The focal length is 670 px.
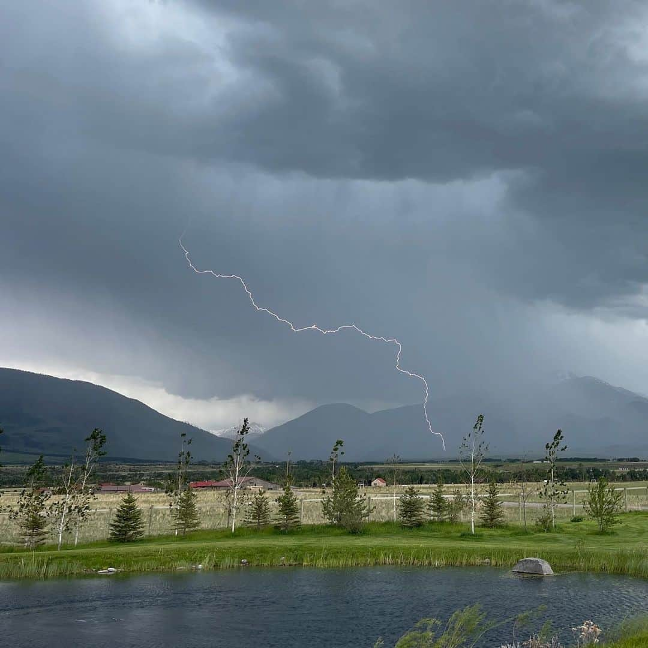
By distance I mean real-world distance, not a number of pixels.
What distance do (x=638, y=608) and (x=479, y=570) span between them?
12.4m

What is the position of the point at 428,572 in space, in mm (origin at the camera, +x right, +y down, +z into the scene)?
(6249, 14808, 40156)

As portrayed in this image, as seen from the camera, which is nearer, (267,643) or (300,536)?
(267,643)

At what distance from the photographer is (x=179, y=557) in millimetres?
44094

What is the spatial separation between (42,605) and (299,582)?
13.3 m

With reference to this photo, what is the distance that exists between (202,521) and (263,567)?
1097 inches

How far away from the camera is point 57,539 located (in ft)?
187

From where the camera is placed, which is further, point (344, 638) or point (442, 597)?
point (442, 597)

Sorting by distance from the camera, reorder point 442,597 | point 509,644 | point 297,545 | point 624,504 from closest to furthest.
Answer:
point 509,644 → point 442,597 → point 297,545 → point 624,504

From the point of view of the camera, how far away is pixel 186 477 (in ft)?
240

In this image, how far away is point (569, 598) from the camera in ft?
105

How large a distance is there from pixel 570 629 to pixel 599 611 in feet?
12.3

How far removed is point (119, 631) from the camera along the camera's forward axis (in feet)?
89.1

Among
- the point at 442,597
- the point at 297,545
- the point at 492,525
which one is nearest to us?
the point at 442,597

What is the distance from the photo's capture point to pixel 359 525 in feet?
182

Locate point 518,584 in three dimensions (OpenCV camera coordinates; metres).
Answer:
(10.28, 13.74, 35.53)

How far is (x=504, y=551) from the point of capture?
4388 cm

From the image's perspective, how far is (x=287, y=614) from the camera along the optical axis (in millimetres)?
29688

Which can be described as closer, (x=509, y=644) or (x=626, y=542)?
(x=509, y=644)

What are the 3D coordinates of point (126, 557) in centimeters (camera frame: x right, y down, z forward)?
(-1288, 1523, 4384)

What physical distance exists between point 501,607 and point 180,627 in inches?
551

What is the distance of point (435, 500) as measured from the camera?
2383 inches

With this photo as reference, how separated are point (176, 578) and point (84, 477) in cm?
1846
